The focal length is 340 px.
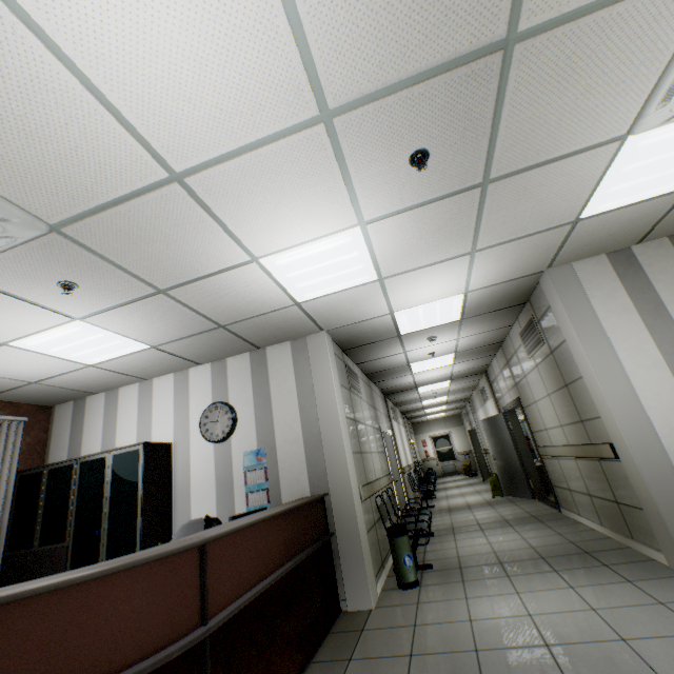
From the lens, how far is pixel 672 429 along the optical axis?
3436mm

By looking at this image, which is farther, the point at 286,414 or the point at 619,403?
the point at 286,414

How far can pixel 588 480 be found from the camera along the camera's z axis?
15.5 ft

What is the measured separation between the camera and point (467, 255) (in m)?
3.59

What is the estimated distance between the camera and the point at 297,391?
4680 millimetres

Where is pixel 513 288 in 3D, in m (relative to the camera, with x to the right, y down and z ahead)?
(2.40, -0.67, 4.59)

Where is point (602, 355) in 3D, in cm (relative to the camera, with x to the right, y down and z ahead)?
(298, 21, 378)

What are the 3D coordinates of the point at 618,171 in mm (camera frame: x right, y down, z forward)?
(2325, -1369, 2781)

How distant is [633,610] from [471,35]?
417 centimetres

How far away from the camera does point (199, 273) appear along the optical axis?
10.1 ft

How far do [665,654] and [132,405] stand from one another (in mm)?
6318

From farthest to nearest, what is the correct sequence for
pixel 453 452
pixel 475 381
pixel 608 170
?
pixel 453 452 → pixel 475 381 → pixel 608 170

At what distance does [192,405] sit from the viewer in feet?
16.6

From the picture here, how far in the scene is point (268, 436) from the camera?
459 cm

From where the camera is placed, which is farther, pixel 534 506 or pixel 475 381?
pixel 475 381

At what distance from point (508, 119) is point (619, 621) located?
12.3 ft

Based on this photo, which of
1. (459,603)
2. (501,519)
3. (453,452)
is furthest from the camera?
(453,452)

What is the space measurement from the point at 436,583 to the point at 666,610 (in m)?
2.10

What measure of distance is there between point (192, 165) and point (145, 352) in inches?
123

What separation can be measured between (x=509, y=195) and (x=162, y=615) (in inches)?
144

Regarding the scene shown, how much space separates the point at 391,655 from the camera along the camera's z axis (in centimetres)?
270

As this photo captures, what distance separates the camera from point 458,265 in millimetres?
3770

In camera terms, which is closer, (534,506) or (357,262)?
(357,262)
